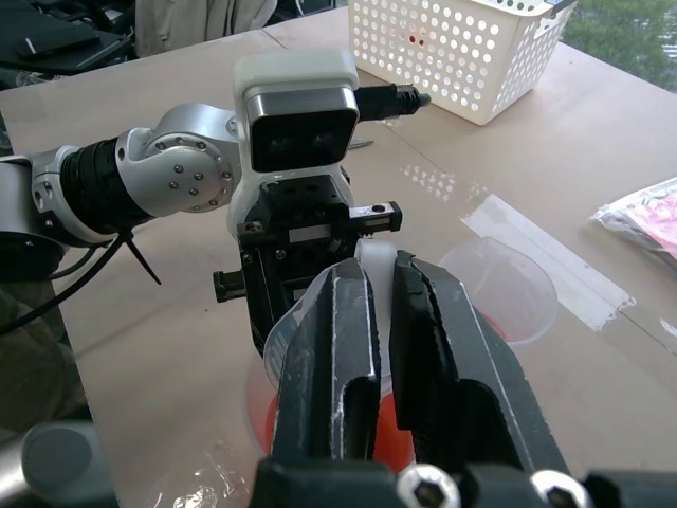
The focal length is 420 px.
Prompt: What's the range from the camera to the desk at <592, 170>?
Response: 42.1 cm.

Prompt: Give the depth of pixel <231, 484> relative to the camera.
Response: 24.9 cm.

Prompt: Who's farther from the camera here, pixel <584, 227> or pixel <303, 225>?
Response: Pixel <584, 227>.

